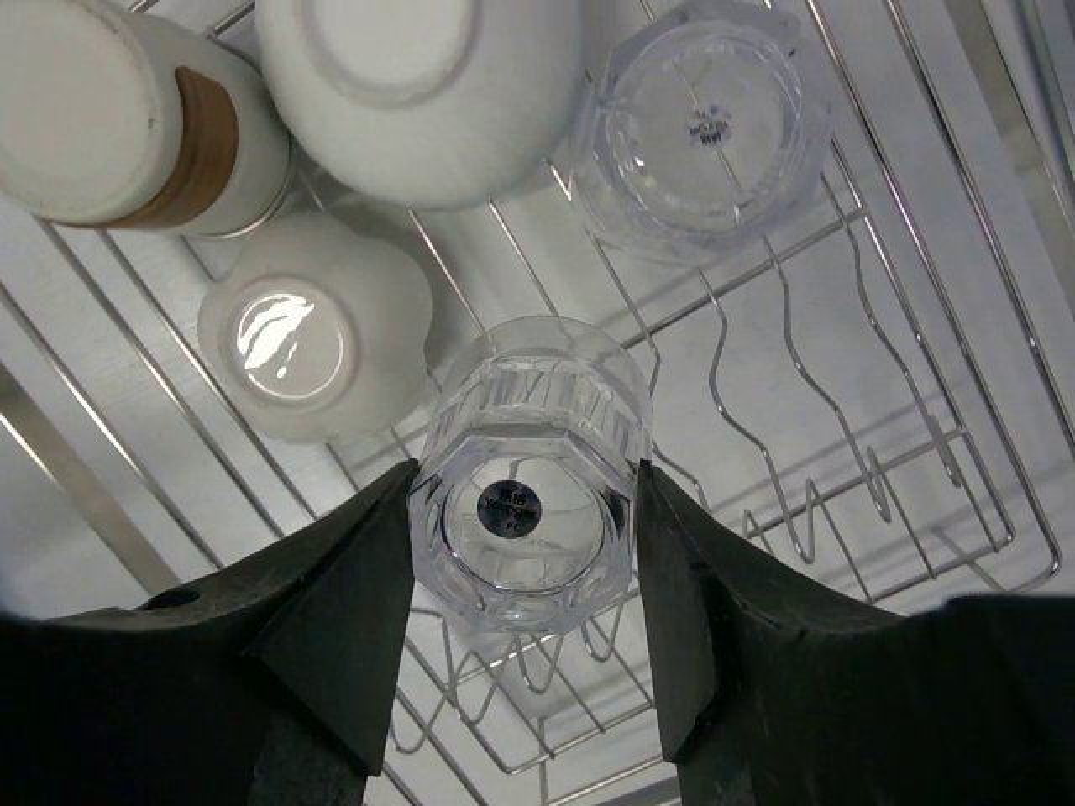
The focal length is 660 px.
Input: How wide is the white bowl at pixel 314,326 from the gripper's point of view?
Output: About 90 millimeters across.
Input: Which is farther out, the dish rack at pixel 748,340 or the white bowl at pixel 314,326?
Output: My answer is the dish rack.
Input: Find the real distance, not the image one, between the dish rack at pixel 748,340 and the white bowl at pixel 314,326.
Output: approx 189 millimeters
